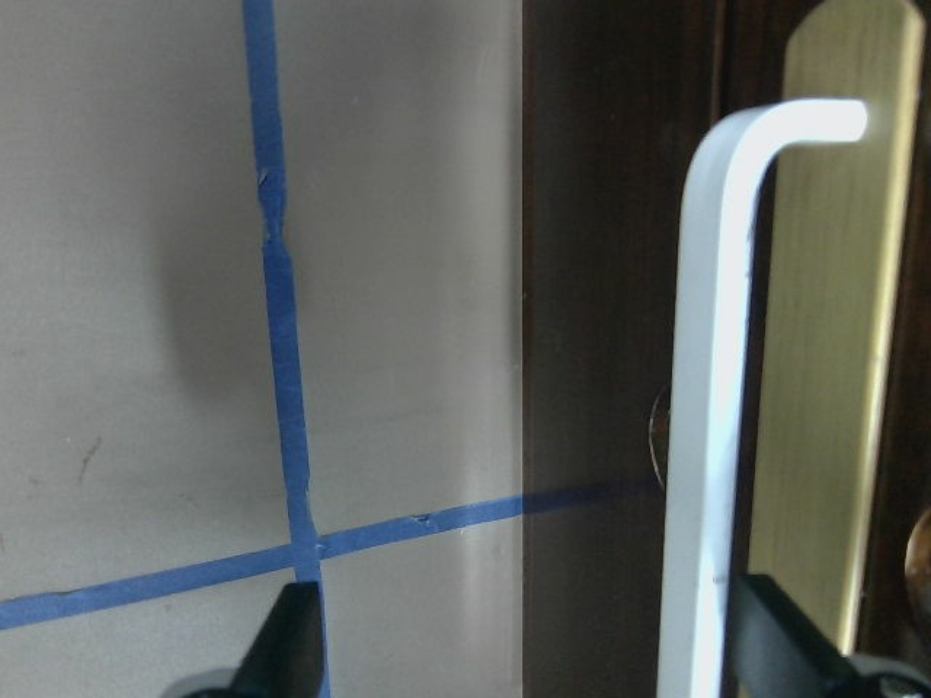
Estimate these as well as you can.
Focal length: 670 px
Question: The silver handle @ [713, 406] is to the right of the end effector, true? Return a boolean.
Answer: true

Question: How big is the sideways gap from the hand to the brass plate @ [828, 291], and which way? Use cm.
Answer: right by 6.1

